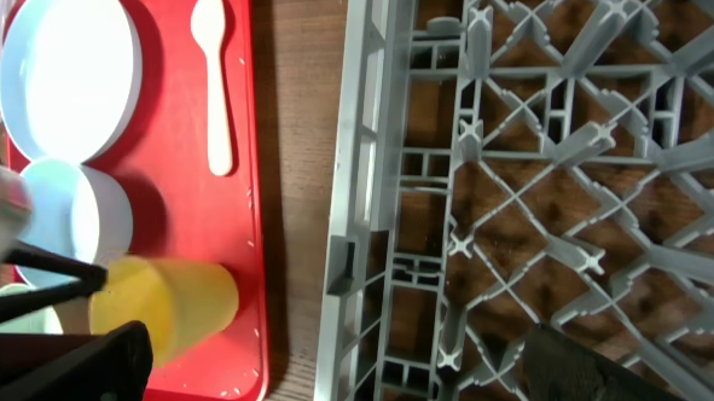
- lateral correction for the light blue bowl at (75, 218): Left
- Cam-frame fingertip up/down to face the white spoon at (215, 85): Up
- forward gap from the jaw tips along the gripper's axis to the light blue bowl at (75, 218): 10.5 inches
- lateral correction for the white spoon at (215, 85): 4.1 inches to the left
- gripper advance to level with the white spoon at (215, 85): 10.4 inches
